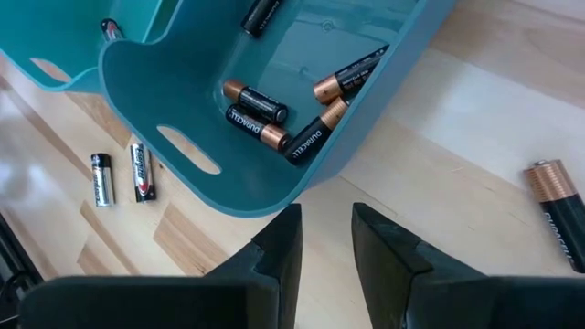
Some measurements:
* **sideways alignment to the dark duracell battery located at column 559, row 200 (inches; count right as positive):** +4.1
* **required lateral move for the darker teal bin located at column 163, row 77:** left
* **distance camera to the darker teal bin located at column 163, row 77 (inches):** 7.2
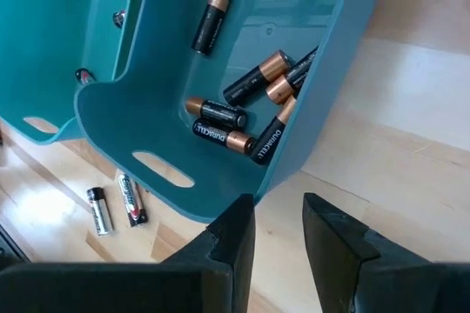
* **sideways alignment to the darker teal bin located at column 135, row 120 (inches; use signs: + is right):** -3.4
* **distance camera to the darker teal bin located at column 135, row 120 (inches):** 7.4
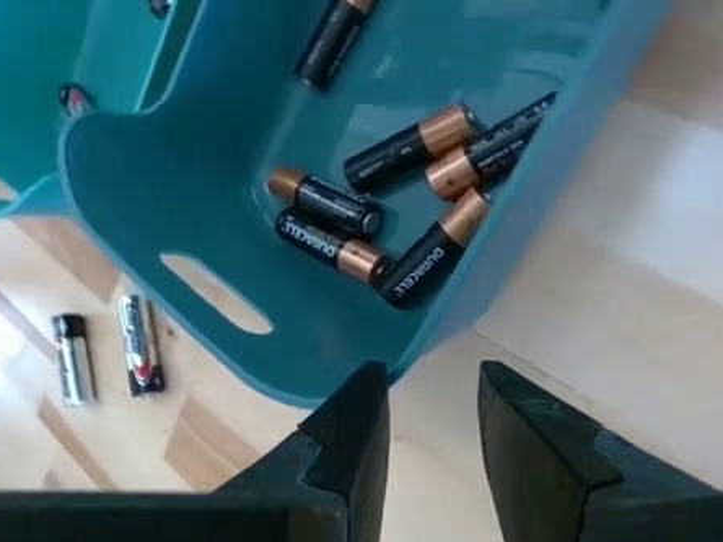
* **sideways alignment to the darker teal bin located at column 165, row 168 (inches; count right as positive):** -3.3
* **distance camera to the darker teal bin located at column 165, row 168 (inches):** 7.3
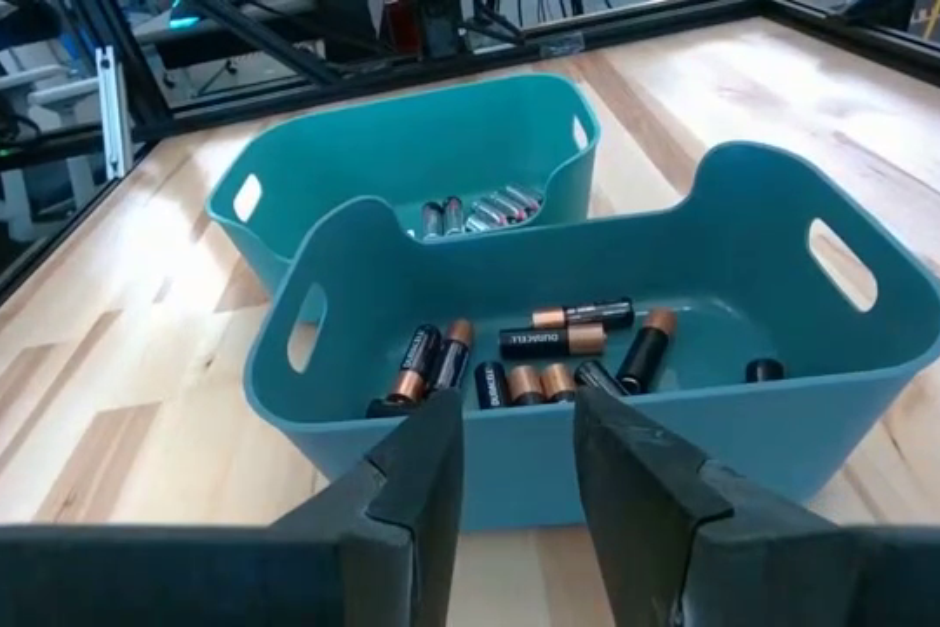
* **sideways alignment to the teal plastic bin located at column 707, row 258 (inches; use signs: + is right):** +4.2
* **distance camera to the teal plastic bin located at column 707, row 258 (inches):** 10.5
